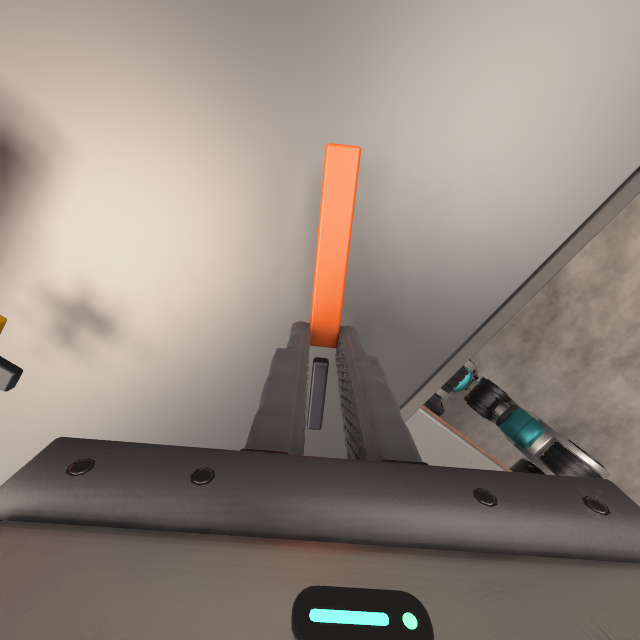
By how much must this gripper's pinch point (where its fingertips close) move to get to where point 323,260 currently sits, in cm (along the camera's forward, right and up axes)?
(-2.6, 0.0, 4.6)

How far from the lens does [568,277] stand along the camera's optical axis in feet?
3.328

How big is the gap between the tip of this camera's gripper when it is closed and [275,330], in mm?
64

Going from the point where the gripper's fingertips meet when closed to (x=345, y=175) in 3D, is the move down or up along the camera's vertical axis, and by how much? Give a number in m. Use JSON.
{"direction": "up", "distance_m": 0.087}

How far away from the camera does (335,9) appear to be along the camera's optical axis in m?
0.197

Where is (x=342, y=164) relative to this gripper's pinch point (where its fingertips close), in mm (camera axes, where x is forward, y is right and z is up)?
(-41, 9, 92)

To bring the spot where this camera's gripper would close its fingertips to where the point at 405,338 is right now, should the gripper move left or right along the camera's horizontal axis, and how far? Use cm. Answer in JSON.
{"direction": "right", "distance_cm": 6.5}

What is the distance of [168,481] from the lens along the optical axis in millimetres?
65

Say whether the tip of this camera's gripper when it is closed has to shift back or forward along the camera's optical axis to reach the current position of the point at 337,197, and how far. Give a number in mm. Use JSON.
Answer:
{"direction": "back", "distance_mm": 36}

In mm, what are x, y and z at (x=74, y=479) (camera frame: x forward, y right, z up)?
(63, -47, -30)

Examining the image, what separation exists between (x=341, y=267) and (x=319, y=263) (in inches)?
0.49

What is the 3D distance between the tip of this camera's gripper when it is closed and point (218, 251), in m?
0.105

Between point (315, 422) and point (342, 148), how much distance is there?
0.161 meters

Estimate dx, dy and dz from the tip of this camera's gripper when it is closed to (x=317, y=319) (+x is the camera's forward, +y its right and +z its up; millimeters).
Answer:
(-16, -3, 14)

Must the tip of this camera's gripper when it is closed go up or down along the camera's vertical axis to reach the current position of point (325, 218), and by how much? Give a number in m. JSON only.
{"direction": "up", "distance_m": 0.067}

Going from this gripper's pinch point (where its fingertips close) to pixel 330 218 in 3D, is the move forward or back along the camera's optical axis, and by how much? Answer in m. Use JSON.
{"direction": "back", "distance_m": 0.033}

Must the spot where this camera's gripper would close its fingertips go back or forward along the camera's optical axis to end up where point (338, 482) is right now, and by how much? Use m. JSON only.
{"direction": "back", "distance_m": 0.139}

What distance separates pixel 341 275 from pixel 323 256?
1.4cm

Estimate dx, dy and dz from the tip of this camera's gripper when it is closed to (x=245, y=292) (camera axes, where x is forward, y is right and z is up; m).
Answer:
(0.044, -0.059, 0.035)

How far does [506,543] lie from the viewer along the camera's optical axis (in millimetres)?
59
